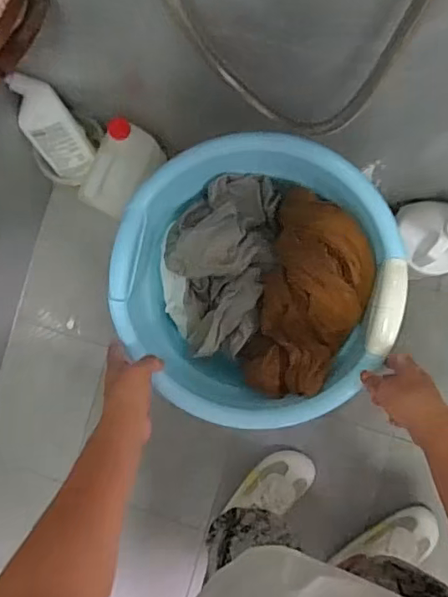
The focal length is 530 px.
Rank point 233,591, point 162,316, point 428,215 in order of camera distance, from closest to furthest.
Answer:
point 233,591 → point 162,316 → point 428,215

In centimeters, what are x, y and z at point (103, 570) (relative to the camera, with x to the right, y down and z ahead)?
(-9.0, 20.4, 39.8)

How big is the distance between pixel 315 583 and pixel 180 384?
10.52 inches

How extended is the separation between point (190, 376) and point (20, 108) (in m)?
0.573

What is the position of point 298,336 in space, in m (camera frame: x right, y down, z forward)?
(0.092, 0.046, 0.656)

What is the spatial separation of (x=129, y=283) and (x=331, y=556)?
0.719m

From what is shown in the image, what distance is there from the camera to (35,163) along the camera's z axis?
99.2 cm

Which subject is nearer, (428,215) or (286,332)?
(286,332)

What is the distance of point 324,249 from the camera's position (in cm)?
64.3

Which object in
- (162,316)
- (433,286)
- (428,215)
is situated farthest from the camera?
(433,286)

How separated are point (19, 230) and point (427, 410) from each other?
0.818 meters

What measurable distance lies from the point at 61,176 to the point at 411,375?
772mm

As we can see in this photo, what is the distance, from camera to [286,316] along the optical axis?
65.9cm

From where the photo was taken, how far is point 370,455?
3.507ft

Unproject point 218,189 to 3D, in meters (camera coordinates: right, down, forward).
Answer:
(-0.007, -0.143, 0.700)

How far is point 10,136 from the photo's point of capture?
0.909m

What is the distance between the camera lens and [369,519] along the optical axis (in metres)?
1.053

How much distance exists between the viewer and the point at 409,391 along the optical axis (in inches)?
20.85

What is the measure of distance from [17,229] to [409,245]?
72.5 cm

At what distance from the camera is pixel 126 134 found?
89.6 cm

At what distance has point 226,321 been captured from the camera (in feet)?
2.216

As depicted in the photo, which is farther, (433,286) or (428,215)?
(433,286)

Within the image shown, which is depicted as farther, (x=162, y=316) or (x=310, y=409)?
(x=162, y=316)
